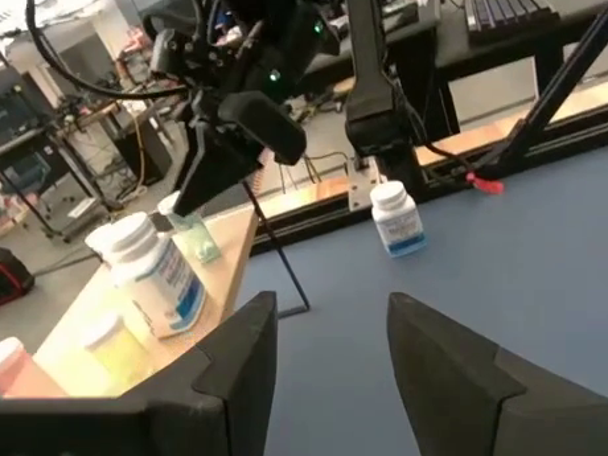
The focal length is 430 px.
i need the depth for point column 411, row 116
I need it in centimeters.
55.8 cm
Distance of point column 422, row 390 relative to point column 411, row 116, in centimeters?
51.9 cm
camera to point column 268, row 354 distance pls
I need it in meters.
0.087 m
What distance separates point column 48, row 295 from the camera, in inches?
120.3 in
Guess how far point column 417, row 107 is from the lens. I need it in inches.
39.0 in
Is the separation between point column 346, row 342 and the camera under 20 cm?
No
